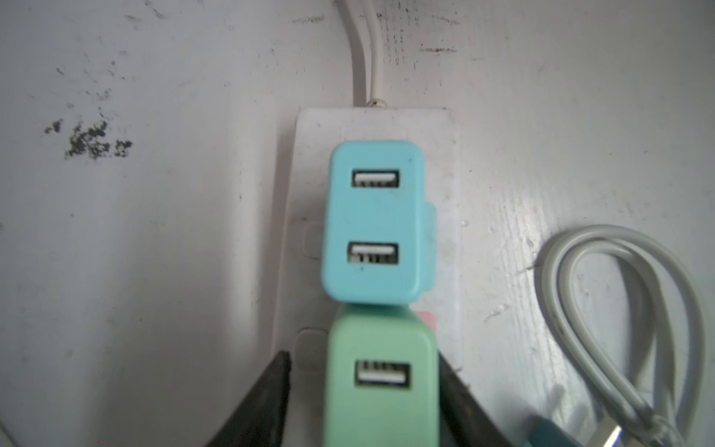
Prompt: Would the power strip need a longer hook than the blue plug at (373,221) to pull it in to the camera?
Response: yes

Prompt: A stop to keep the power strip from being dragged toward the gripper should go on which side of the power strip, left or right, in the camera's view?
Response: left

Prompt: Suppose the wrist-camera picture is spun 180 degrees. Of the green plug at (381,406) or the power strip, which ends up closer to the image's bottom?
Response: the power strip

